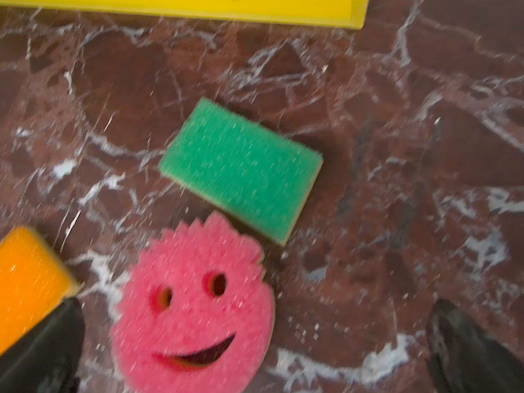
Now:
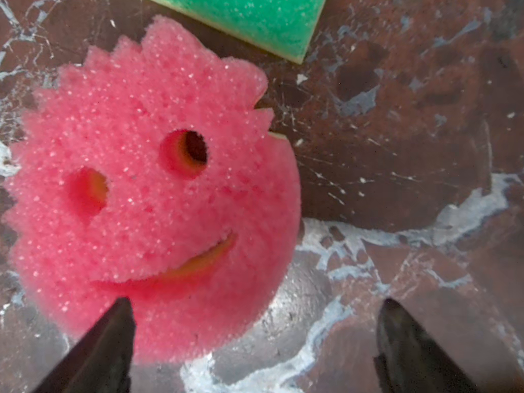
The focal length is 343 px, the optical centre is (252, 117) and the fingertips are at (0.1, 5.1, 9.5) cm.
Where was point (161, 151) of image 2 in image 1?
[203, 279]
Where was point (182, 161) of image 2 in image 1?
[211, 290]
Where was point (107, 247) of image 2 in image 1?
[164, 331]
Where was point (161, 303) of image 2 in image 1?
[185, 374]
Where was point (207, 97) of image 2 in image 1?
[230, 253]
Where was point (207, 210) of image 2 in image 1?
[221, 316]
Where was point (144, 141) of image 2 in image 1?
[196, 273]
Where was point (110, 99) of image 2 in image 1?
[184, 248]
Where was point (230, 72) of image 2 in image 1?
[244, 242]
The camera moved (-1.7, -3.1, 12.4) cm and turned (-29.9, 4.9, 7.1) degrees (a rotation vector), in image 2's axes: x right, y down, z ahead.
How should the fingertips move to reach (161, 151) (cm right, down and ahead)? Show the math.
Match in image 1: (203, 279)
Lens distortion: small, but non-square pixels can throw off triangulation
Estimated depth: about 11.6 cm
Right of the camera = (x - centre x) * depth / focal length = (161 - 252) * 11.6 / 343 = -3.1 cm
Down from the camera = (y - centre y) * depth / focal length = (151 - 117) * 11.6 / 343 = 1.1 cm
Offset = (right, down, depth) - fingertips = (-3.1, 1.1, 11.6) - (0.1, 5.1, 9.5) = (-3.2, -4.0, 2.1) cm
Between the fingers? no
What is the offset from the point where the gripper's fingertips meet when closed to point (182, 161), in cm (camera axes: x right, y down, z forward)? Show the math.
Match in image 1: (211, 290)
Lens distortion: small, but non-square pixels can throw off triangulation
Estimated depth: about 12.6 cm
Right of the camera = (x - centre x) * depth / focal length = (182 - 252) * 12.6 / 343 = -2.6 cm
Down from the camera = (y - centre y) * depth / focal length = (161 - 117) * 12.6 / 343 = 1.6 cm
Offset = (right, down, depth) - fingertips = (-2.6, 1.6, 12.6) - (0.1, 5.1, 9.5) = (-2.7, -3.5, 3.1) cm
Between the fingers? no
